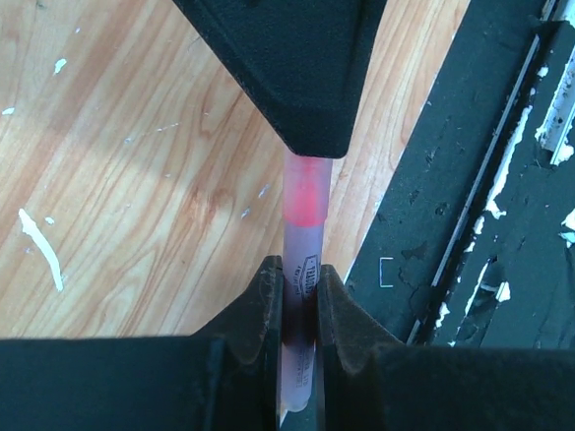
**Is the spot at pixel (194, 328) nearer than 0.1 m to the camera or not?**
Nope

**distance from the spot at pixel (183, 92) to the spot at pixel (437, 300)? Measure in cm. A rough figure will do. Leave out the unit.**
13

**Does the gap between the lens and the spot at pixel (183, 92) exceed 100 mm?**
Yep

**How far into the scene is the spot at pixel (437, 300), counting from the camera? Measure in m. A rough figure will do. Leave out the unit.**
0.17

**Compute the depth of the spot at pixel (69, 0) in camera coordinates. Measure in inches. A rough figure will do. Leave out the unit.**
7

